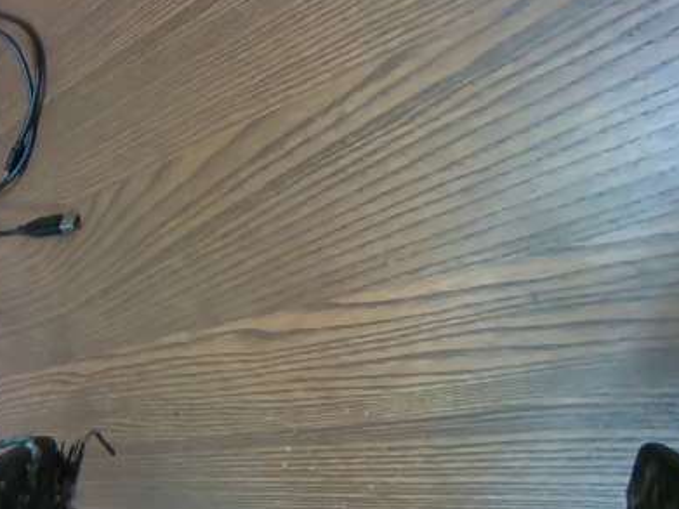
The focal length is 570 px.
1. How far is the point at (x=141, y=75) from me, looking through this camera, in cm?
40.4 centimetres
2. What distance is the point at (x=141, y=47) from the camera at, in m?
0.403 metres
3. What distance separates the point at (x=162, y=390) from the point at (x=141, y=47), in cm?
24.4 centimetres
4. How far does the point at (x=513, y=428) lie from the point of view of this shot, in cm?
27.6 centimetres
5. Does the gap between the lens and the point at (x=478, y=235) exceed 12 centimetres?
yes
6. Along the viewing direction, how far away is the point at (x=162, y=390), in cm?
41.0 centimetres
